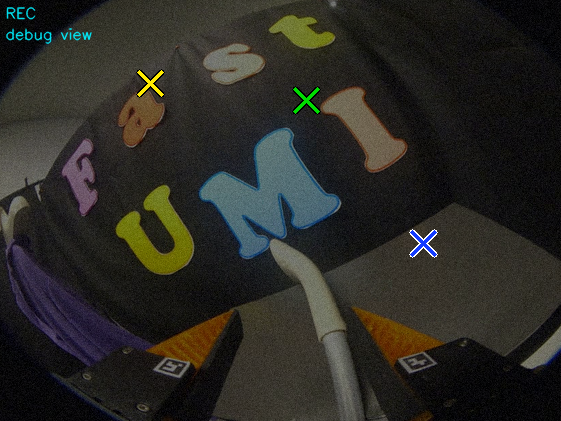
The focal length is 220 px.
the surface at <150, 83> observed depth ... 610 millimeters
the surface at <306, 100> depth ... 586 millimeters
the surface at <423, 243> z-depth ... 323 millimeters
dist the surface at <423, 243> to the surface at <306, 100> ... 541 millimeters
